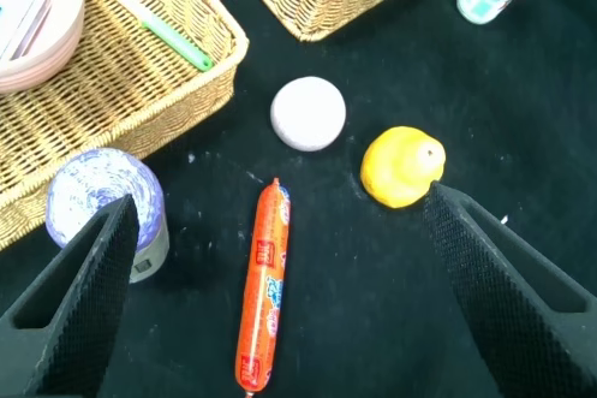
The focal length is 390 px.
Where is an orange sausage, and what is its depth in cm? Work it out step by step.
Location: (266, 289)
Opposite edges: (245, 287), (283, 292)
Apparent size = √((283 - 245)² + (292 - 287)²) = 38 px
True size ≈ 3.0 cm
Depth = focal length · true size / apparent size = 390 · 3.0 / 38 = 30.8 cm
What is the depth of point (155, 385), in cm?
29.2
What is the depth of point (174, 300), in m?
0.312
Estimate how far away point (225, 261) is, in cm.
32.9
